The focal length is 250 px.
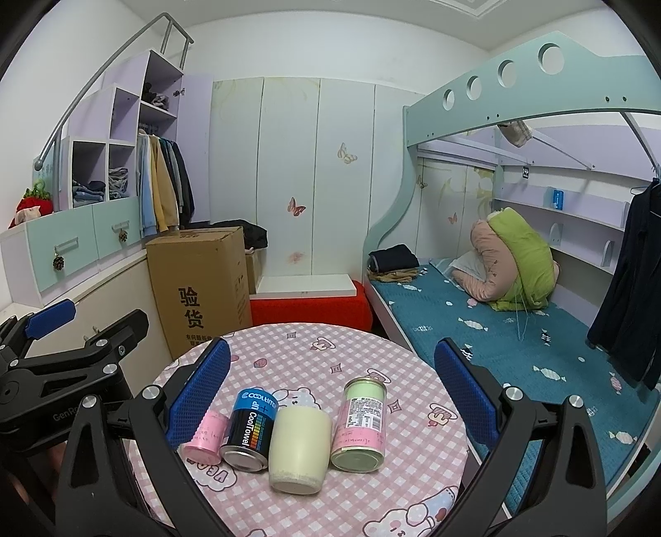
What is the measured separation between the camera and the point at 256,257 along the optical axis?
1588 millimetres

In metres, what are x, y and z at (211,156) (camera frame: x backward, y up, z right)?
(-1.507, 0.774, -0.827)

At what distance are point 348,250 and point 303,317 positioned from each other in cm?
61.4

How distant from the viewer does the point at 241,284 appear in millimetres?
1241

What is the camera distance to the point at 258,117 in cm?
146.8

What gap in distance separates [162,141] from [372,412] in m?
1.643

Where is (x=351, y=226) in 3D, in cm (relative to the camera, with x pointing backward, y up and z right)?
(-179.5, 29.5, 14.9)

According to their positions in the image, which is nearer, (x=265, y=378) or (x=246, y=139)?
(x=265, y=378)

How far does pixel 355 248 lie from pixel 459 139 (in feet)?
3.470

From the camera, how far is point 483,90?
713 mm

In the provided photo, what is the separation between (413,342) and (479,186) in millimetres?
1525

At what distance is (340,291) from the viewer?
1.597m

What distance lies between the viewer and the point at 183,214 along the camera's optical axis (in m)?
1.408

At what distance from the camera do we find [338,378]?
0.443m

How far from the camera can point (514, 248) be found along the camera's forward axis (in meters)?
1.202

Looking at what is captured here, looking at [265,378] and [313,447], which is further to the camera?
[265,378]

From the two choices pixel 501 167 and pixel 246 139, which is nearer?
pixel 246 139
